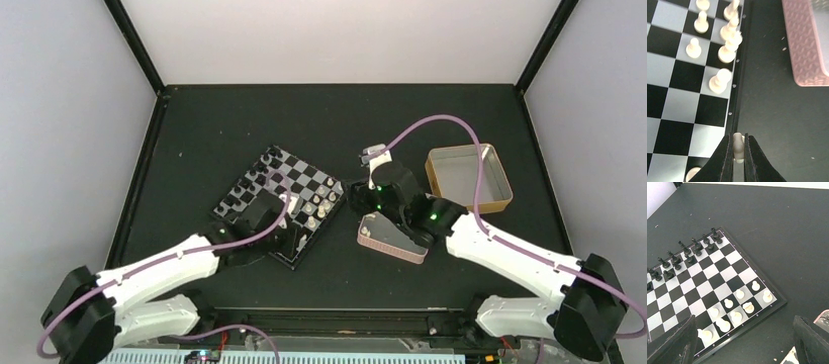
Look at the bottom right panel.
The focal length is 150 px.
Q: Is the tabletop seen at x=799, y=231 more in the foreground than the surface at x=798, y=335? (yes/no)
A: no
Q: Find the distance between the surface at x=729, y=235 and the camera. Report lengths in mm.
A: approximately 402mm
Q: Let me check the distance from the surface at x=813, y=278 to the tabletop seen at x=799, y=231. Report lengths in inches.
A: approximately 5.4in
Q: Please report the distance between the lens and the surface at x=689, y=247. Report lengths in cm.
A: approximately 41.4cm
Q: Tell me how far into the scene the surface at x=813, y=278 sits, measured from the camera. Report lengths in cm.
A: approximately 30.0cm
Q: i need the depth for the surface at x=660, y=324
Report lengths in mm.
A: approximately 312mm
